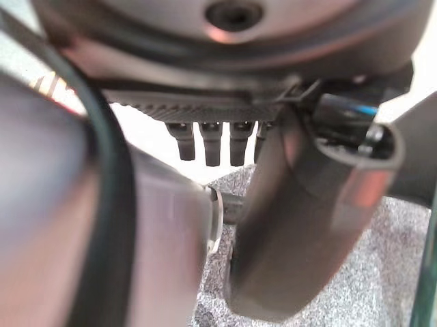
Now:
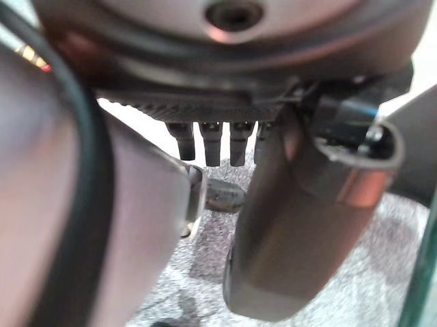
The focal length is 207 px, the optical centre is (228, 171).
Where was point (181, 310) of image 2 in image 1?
[198, 325]
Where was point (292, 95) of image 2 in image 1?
on the gripper
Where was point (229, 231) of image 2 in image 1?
hidden
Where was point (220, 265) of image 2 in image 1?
hidden
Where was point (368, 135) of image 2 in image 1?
on the gripper
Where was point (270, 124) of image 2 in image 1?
on the gripper
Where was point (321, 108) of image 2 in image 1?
on the gripper
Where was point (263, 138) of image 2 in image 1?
on the gripper
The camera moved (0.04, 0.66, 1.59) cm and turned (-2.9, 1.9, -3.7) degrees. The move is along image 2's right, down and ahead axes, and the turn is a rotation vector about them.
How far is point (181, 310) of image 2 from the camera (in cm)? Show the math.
In image 1: (198, 325)
Lens distortion: small
Without the rotation = (198, 325) rotated by (2.9, -1.9, 3.7) degrees = (183, 308)
Parallax in x = 183 - 181 = 2 px, too small to triangulate
Estimated depth ≈ 44.1 cm
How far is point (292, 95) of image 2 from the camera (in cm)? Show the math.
In image 1: it moves with the camera, so can't triangulate
Estimated depth ≈ 5.9 cm
